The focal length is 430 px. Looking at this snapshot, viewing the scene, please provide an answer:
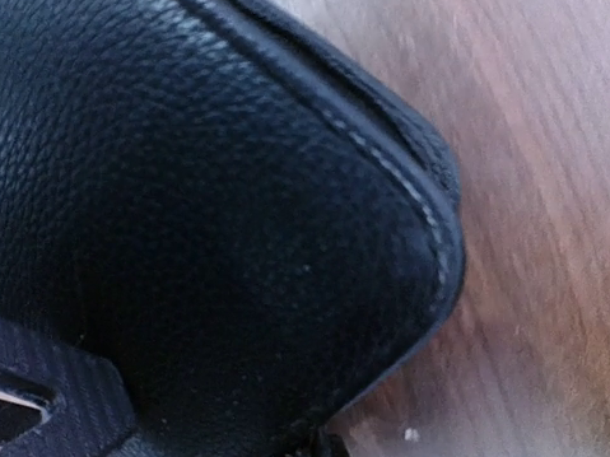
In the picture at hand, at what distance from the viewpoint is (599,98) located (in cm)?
7.9

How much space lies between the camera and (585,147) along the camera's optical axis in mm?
81

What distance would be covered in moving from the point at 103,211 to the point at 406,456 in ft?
0.302

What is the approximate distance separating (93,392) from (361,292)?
0.060 metres

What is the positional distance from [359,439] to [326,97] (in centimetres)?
7.8

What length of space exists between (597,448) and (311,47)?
12.4cm

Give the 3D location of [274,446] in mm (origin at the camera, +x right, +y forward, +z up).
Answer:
(-7, 87, -48)

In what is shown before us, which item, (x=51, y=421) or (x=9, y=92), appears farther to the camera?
(x=9, y=92)

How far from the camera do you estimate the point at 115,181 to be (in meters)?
0.086

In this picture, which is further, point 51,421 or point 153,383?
point 153,383

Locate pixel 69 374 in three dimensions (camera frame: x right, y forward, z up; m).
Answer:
(-0.049, 0.077, -0.031)

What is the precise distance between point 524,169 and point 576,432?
0.230 ft

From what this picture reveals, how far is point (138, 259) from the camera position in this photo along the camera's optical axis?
3.46 inches

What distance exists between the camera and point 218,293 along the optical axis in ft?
0.277

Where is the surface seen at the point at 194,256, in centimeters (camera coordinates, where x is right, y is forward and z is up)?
(-2.2, 8.5, -0.6)

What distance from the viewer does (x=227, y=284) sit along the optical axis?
84 mm

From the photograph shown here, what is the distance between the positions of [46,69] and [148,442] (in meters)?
0.095

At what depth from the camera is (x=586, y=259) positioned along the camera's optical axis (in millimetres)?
84

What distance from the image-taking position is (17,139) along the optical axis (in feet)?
0.295

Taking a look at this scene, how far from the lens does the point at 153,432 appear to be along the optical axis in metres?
0.094

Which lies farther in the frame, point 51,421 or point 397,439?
point 397,439
